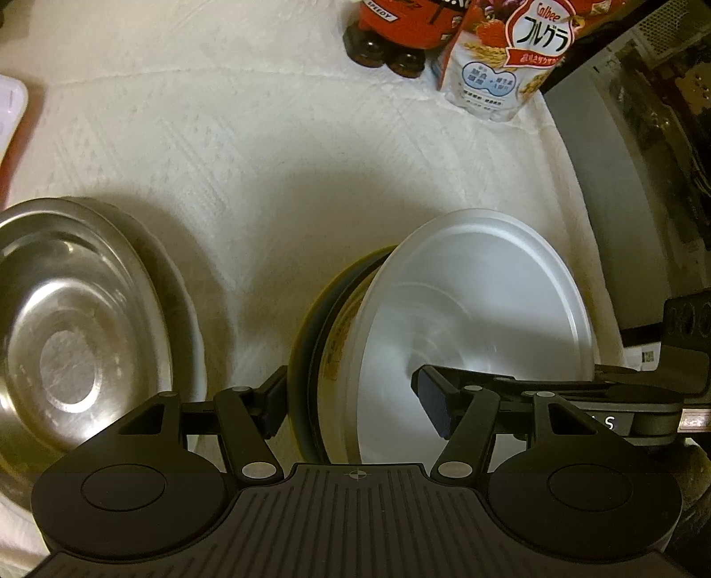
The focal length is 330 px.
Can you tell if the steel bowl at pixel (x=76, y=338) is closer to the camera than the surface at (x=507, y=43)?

Yes.

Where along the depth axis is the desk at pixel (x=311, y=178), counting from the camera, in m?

Approximately 0.236 m.

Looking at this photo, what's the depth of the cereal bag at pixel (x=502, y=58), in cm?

Roughly 23.4 cm.

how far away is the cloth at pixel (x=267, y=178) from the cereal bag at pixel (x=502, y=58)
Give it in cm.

They're about 24.3 cm apart.

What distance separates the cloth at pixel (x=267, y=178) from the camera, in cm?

22.3 cm.

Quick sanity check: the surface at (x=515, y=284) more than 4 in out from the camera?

Yes.

